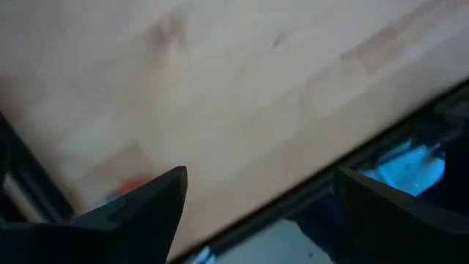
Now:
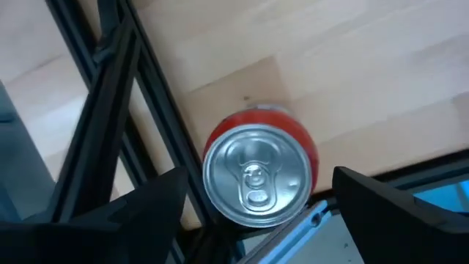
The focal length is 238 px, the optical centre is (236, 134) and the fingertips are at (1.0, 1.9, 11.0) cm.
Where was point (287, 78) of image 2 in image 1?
[150, 154]
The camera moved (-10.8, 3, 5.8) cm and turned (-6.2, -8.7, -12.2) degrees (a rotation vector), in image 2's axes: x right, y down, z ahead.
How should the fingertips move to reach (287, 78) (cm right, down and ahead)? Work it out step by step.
Match in image 1: (150, 154)
Lens distortion: small
Corrected for the turn = (150, 154) rotated by (6.2, 8.7, 12.2) degrees = (189, 114)
Disparity in x = 189 - 287 = -98 px
Pixels from centre = 189 - 236 = -47 px
Depth = (focal length · move right - pixels from centre · move ahead) / disparity = (238 · (-10.8) - (-47) · 5.8) / (-98) = (-2570.4 - (-272.6)) / (-98) = -2297.8 / (-98) = 23.4 cm
Right of the camera = (x - centre x) · depth / focal length = (287 - 236) · 23.4 / 238 = 5.0 cm
Down from the camera = (y - centre y) · depth / focal length = (78 - 134) · 23.4 / 238 = -5.5 cm
Offset = (right, down, depth) - fingertips = (5.0, -5.5, 23.4) - (1.0, 1.9, 11.0) = (4.0, -7.4, 12.4) cm
Between the fingers? no
